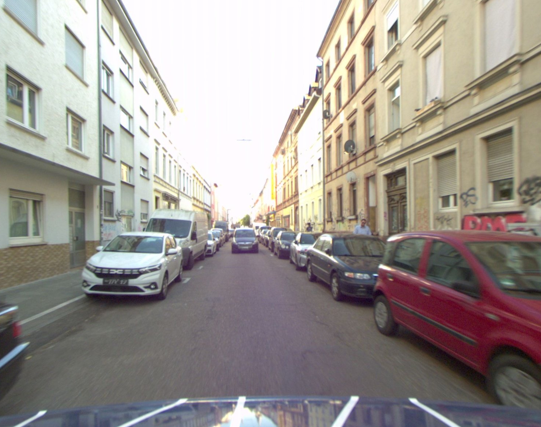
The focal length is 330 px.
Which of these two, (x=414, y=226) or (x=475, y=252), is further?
(x=414, y=226)

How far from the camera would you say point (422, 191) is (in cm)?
1197

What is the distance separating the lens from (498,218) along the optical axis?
855 cm

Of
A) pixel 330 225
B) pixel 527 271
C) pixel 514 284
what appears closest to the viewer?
pixel 527 271

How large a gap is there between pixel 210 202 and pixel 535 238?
53801mm

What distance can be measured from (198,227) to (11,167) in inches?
301

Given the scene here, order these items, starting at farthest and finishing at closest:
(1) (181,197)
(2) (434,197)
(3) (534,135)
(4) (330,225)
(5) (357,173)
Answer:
(1) (181,197) > (4) (330,225) > (5) (357,173) > (2) (434,197) > (3) (534,135)

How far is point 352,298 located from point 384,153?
1010cm

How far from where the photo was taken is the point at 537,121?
24.7 ft

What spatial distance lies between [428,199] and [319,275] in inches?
212

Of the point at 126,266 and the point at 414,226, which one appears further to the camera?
the point at 414,226

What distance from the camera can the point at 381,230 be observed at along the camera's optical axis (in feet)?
50.0

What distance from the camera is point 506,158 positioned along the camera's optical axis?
8571mm

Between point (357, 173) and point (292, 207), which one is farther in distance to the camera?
point (292, 207)

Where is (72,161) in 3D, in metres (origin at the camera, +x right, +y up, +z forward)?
(-6.70, 1.72, 10.72)

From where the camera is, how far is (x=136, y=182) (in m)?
17.5

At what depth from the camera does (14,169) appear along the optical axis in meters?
7.88

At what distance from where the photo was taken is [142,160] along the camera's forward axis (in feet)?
62.4

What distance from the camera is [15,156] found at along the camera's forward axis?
22.6ft

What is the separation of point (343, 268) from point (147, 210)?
620 inches

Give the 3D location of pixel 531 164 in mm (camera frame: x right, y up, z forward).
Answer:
(5476, 1022, 7649)

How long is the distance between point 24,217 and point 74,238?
3.13 m

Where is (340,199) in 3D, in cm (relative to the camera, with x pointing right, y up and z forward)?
(439, 86, 2199)
